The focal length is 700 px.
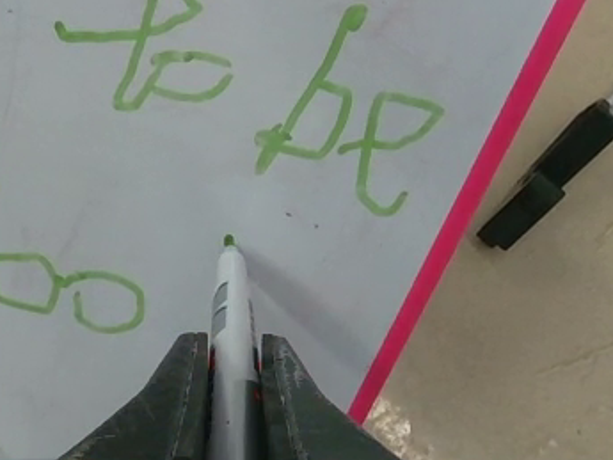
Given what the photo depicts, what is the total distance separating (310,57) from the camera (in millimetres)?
188

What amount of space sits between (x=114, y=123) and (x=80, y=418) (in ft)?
0.349

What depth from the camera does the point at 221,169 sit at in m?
0.200

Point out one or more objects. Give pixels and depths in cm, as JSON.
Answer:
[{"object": "green marker", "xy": [226, 299], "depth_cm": 16.8}]

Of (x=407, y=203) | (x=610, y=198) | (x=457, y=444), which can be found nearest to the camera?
(x=407, y=203)

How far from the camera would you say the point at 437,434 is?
278mm

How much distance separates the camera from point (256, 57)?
0.188 m

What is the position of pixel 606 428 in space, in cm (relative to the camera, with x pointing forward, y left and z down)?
(27.7, -11.6, 7.7)

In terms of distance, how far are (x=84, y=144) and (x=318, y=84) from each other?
0.225 feet

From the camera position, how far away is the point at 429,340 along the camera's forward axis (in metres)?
0.287

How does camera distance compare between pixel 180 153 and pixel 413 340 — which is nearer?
pixel 180 153

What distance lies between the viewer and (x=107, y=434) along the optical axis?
0.088 metres

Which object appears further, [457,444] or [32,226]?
[457,444]

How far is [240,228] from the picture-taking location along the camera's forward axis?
207mm

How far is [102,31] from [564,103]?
20.6 centimetres

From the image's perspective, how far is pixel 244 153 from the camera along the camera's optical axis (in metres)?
0.198

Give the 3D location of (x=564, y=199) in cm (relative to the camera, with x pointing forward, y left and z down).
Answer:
(30.1, -10.6, -1.2)

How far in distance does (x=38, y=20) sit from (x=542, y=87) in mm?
215
